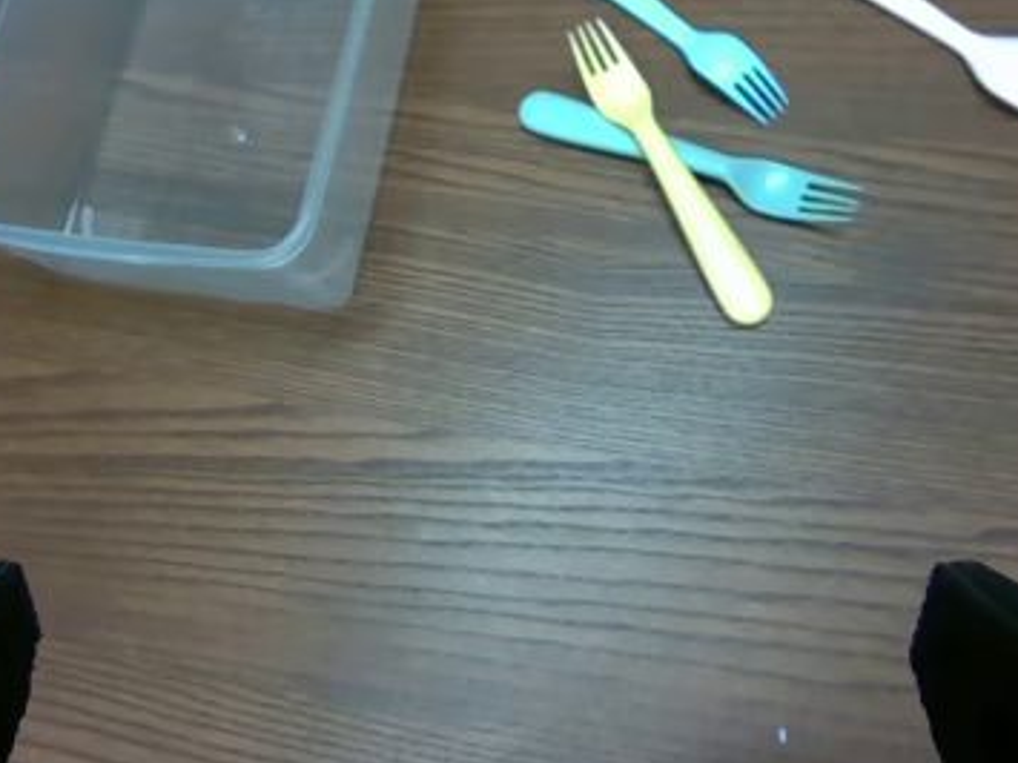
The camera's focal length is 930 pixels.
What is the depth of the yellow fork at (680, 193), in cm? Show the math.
True size ≈ 16.7 cm
Edge pixels: (579, 27), (760, 323)
Size in pixels = √((760 − 579)² + (323 − 27)²) = 347 px
Depth = focal length × true size / size in pixels = 930 × 16.7 / 347 = 44.8 cm
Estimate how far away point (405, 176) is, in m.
0.46
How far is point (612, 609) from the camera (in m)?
0.38
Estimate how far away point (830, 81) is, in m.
0.44
